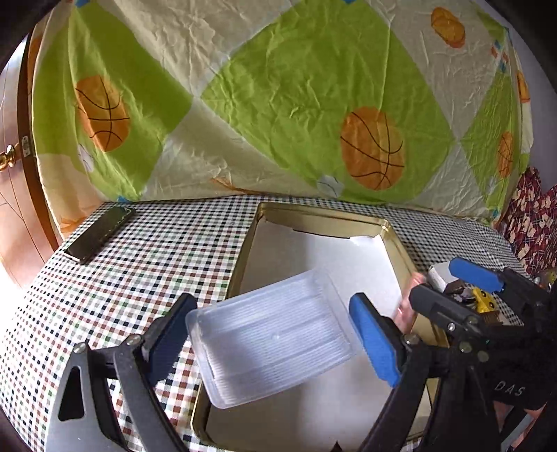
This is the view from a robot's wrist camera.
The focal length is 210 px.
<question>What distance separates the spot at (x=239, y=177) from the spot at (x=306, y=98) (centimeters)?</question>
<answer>18.8</answer>
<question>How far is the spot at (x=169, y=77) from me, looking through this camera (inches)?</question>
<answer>9.6</answer>
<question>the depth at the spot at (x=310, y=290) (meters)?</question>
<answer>0.104</answer>
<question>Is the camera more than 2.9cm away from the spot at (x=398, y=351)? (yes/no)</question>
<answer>yes</answer>
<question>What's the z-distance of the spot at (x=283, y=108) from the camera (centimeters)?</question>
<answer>29.1</answer>
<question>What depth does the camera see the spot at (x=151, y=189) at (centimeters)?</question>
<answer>35.0</answer>
